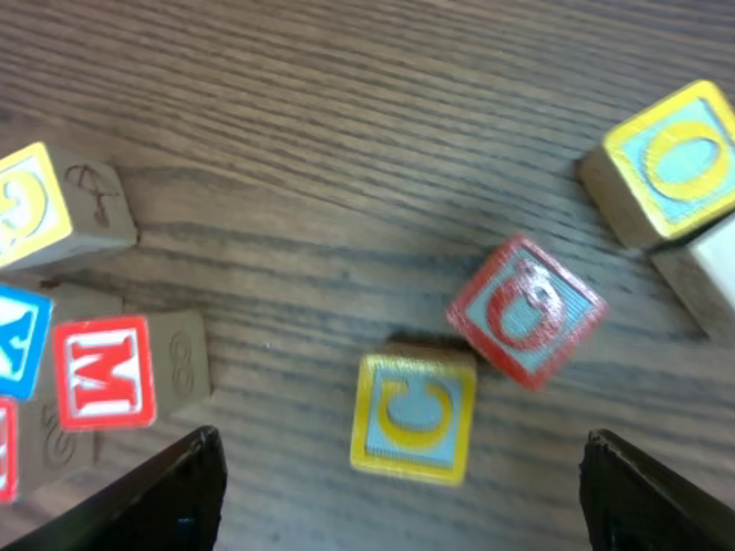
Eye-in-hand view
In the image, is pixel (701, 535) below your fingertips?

yes

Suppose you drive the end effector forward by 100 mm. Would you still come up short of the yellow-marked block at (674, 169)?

no

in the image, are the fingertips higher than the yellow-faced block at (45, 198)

no

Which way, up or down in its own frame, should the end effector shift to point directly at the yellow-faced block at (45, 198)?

up

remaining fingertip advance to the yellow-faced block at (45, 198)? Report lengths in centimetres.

6.4 cm

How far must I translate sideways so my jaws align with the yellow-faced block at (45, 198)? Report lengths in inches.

left by 4.0 in

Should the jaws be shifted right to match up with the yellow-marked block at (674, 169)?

yes

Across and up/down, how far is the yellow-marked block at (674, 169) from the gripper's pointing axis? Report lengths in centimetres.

right by 6.5 cm / up by 4.5 cm

